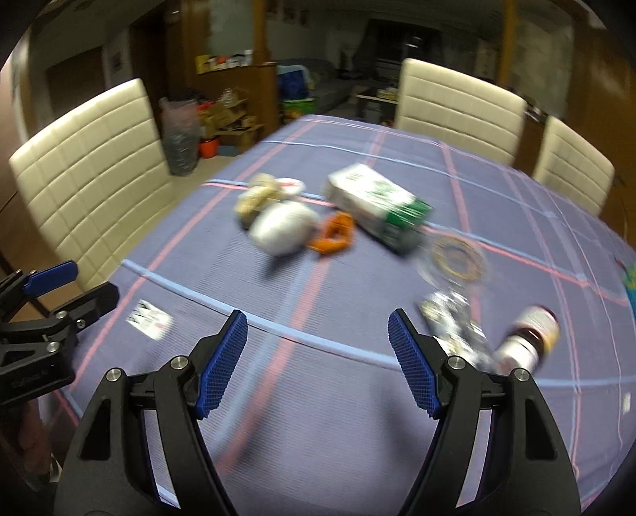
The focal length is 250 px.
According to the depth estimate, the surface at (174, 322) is 17 centimeters from the camera.
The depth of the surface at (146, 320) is 17 centimeters.
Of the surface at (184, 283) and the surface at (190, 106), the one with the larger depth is the surface at (190, 106).
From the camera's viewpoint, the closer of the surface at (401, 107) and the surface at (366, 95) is the surface at (401, 107).
